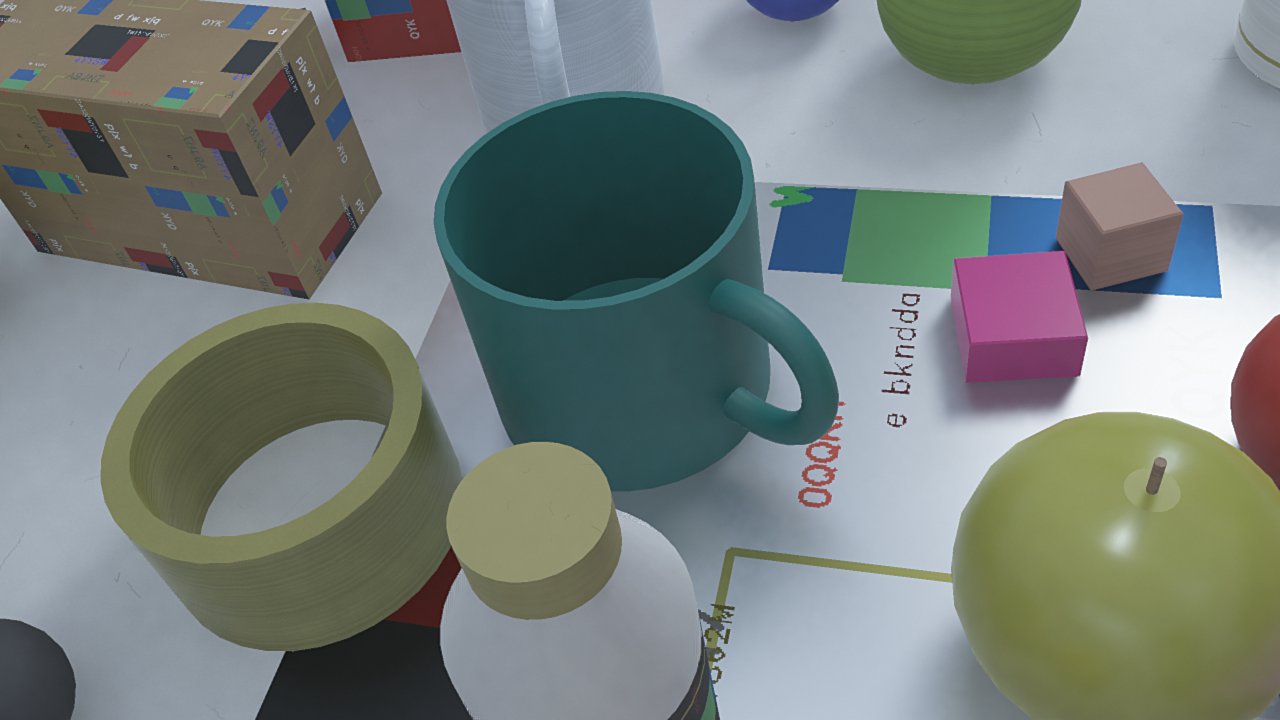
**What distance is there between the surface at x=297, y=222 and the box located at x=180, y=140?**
Around 0.049 m, point to point.

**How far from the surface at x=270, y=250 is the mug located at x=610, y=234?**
It comes to 0.122 m.

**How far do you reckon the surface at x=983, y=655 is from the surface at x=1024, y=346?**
The distance is about 0.115 m.

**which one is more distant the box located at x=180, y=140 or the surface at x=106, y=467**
The box located at x=180, y=140 is more distant.

